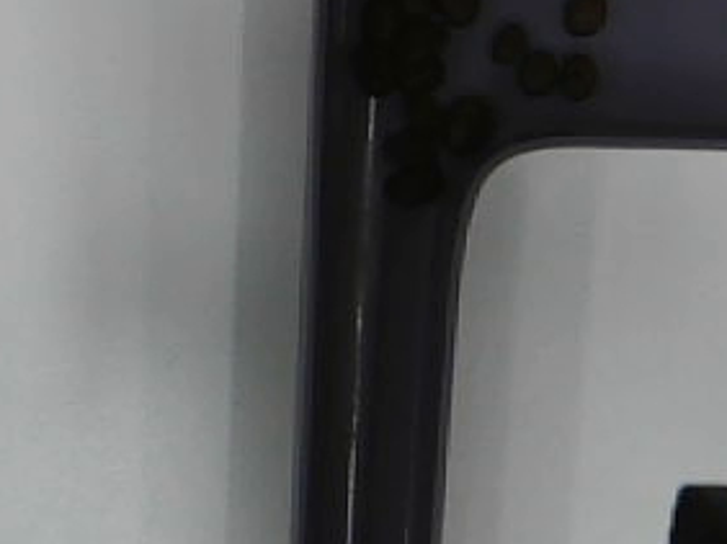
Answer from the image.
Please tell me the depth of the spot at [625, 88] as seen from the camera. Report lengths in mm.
The camera is 261 mm from the spot at [625, 88].

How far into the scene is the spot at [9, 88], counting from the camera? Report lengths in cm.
Approximately 25.1 cm.

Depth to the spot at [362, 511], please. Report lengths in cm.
About 26.4 cm from the camera.

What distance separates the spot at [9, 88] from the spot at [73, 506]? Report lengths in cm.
Roughly 8.6 cm.

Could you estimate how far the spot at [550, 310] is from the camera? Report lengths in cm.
Maybe 26.6 cm.

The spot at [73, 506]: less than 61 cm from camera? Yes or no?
yes

